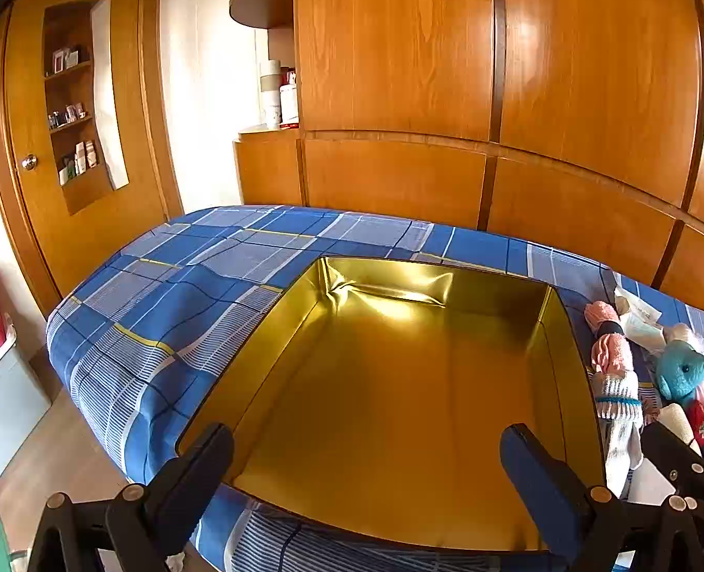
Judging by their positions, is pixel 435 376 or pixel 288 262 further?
pixel 288 262

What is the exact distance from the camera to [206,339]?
0.33 m

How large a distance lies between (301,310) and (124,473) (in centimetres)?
26.7

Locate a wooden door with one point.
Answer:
(83, 174)

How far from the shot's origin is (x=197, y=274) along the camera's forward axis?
44.3 cm

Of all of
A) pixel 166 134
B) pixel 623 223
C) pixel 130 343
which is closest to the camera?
pixel 130 343

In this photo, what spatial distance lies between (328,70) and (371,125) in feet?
0.49

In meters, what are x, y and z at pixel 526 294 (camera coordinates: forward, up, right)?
(0.315, -0.005, 0.191)

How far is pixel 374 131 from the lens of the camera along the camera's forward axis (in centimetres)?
55.6

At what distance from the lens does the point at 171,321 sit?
0.34m

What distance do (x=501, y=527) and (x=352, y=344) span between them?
21.6cm

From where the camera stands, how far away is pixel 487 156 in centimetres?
48.5

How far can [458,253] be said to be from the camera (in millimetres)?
465

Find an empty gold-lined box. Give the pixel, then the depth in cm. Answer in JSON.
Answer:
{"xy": [399, 398], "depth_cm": 25.4}

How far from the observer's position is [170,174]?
1.58 metres

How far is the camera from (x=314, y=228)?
57.3 cm

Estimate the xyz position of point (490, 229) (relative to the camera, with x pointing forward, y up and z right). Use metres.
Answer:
(0.549, 0.110, 0.254)

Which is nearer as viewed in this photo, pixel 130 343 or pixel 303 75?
pixel 130 343

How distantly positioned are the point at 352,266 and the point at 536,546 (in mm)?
331
